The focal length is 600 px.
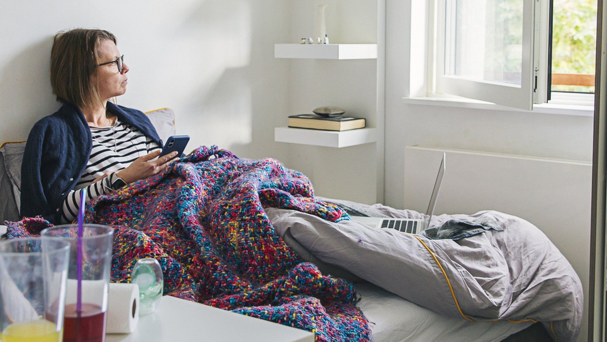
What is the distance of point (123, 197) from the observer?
1.70 m

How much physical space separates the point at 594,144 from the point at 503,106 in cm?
98

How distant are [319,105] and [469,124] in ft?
2.67

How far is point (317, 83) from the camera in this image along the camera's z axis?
3.04 meters

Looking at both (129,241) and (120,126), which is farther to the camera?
(120,126)

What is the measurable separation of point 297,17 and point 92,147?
1.44 meters

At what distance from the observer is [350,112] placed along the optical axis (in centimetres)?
292

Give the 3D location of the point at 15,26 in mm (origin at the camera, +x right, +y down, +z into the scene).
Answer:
(-989, -497, 2068)

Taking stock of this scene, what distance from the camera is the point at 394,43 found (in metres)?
2.75

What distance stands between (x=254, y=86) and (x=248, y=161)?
3.95 feet

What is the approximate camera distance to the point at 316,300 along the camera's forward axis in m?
1.25

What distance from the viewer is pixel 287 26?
314cm

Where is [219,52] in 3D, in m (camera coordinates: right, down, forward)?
(-0.39, -0.55, 2.81)

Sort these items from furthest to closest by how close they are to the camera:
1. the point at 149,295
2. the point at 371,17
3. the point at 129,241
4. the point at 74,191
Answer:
the point at 371,17 → the point at 74,191 → the point at 129,241 → the point at 149,295

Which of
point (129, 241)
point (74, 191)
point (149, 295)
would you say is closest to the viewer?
point (149, 295)

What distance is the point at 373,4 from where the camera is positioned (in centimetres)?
276

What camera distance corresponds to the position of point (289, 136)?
2.85 meters

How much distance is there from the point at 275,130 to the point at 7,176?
125 centimetres

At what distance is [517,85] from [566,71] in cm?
39

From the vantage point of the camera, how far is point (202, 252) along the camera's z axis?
55.7 inches

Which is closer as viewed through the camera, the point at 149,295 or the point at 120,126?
the point at 149,295

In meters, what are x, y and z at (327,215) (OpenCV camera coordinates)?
(0.06, 0.12, 1.57)

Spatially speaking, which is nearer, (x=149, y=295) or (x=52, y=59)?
(x=149, y=295)
